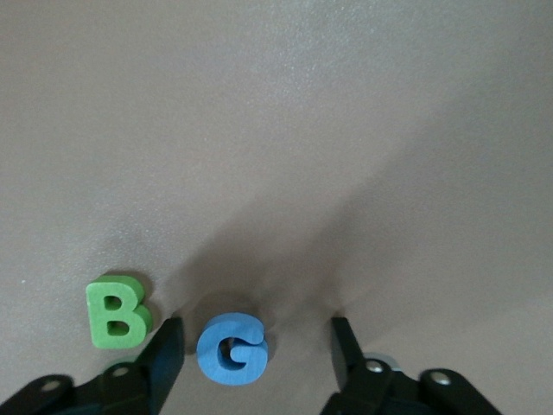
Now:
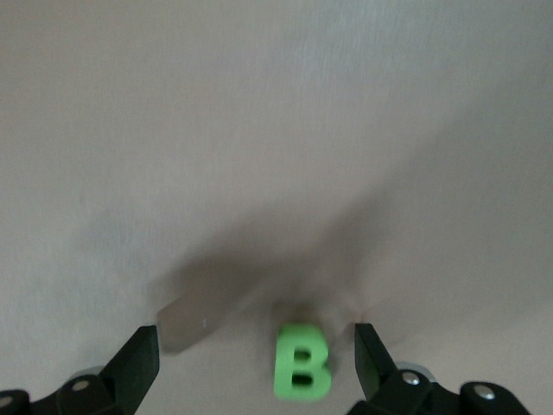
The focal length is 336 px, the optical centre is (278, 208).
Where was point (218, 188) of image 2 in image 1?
[13, 141]
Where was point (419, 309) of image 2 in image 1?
[231, 248]
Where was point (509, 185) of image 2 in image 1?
[297, 110]
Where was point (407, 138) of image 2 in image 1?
[187, 72]
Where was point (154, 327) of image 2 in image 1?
on the gripper
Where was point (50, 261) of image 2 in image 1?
out of view
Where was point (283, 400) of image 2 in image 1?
[117, 353]
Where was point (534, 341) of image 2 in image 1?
[352, 271]
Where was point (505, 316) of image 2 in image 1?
[319, 246]
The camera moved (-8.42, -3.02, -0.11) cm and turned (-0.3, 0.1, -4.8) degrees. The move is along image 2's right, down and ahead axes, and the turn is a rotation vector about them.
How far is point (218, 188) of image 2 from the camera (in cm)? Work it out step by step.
Same point in image 1: (13, 141)
Lens distortion: small
Without the rotation = (13, 141) rotated by (0.3, -0.1, 4.8) degrees = (18, 117)
Parallax in x = 18 - 218 = -200 px
Pixels from centre = 18 - 278 = -260 px
Depth = (focal length * move right - pixels from centre * move ahead) / parallax = (336 * (-8.42) - (-260) * (-0.11)) / (-200) = (-2829.12 - 28.6) / (-200) = -2857.72 / (-200) = 14.3 cm
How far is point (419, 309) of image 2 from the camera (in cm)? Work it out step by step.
Same point in image 1: (231, 248)
Lens distortion: small
Without the rotation = (231, 248) rotated by (0.3, -0.1, 4.8) degrees = (227, 242)
Parallax in x = 227 - 419 = -192 px
Pixels from centre = 227 - 278 = -51 px
Depth = (focal length * move right - pixels from centre * move ahead) / parallax = (336 * (-8.42) - (-51) * (-0.11)) / (-192) = (-2829.12 - 5.61) / (-192) = -2834.73 / (-192) = 14.8 cm
